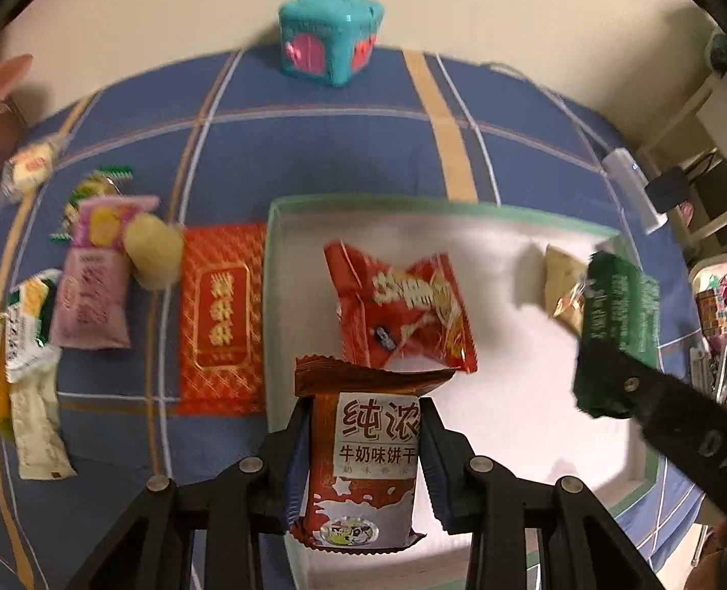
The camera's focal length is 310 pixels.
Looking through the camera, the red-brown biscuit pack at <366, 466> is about 0.095 m away.
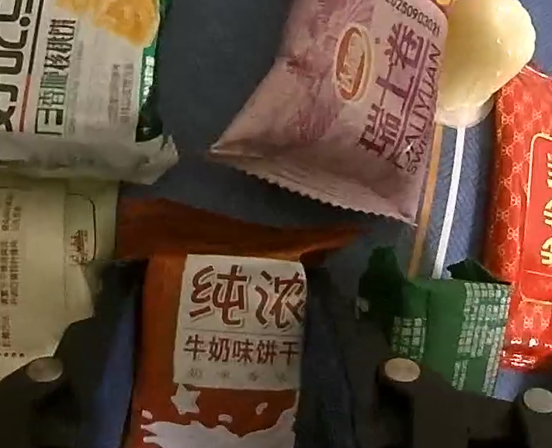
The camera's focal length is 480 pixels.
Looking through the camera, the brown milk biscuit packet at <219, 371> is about 0.105 m away.
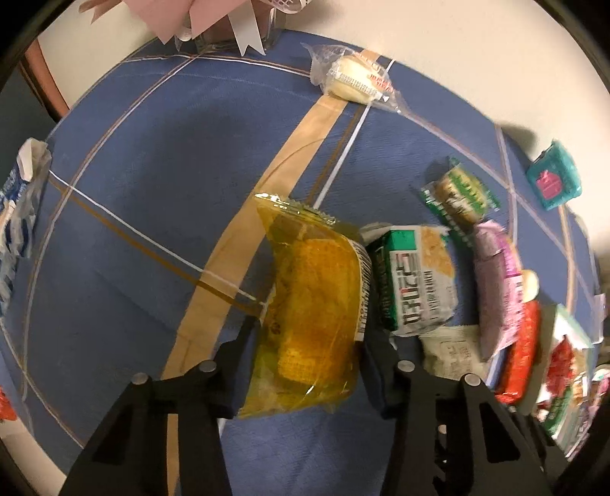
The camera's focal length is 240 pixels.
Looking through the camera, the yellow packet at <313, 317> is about 0.097 m away.
